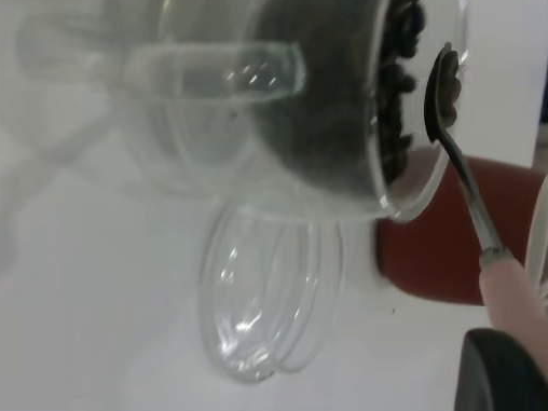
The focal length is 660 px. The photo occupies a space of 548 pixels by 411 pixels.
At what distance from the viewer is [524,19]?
67.6 cm

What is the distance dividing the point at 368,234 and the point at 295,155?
0.202 meters

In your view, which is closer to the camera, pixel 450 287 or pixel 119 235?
pixel 119 235

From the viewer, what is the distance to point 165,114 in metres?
0.220

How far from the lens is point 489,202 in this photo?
0.367 meters

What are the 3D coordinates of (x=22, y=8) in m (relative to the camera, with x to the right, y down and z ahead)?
(-0.063, -0.050, 0.171)

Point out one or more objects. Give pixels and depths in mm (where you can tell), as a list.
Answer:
- beans (400, 70): 221 mm
- pink spoon (517, 301)

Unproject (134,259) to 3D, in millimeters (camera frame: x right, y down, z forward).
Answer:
(-46, 18, 219)

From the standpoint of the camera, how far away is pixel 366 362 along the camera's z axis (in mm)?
418

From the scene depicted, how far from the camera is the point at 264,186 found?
0.278 m

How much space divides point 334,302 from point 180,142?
6.56 inches

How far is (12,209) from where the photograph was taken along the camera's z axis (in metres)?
0.176

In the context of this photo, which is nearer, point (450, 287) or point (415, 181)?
point (415, 181)

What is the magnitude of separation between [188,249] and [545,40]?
674 millimetres

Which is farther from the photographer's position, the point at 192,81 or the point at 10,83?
the point at 192,81

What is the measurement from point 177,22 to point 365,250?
21.3cm

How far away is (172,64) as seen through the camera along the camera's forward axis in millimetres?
214

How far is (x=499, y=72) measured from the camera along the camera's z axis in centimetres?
61.9
